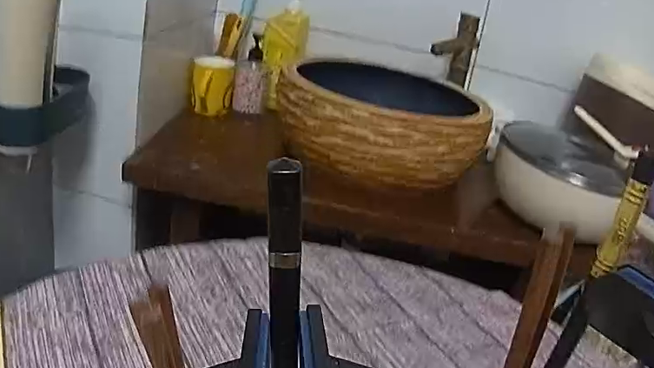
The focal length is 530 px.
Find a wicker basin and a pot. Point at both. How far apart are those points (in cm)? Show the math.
Wicker basin: pixel (379, 125), depth ≈ 75.3 cm
Pot: pixel (553, 177), depth ≈ 72.2 cm
Gap across the image ≈ 27.4 cm
Depth gap = 75.3 − 72.2 = 3.1 cm
Straight-line distance = √(gap across the image² + depth gap²) = √(27.4² + 3.1²) = 27.6 cm
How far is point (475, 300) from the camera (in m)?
0.60
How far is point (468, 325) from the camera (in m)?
0.55
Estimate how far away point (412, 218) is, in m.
0.77
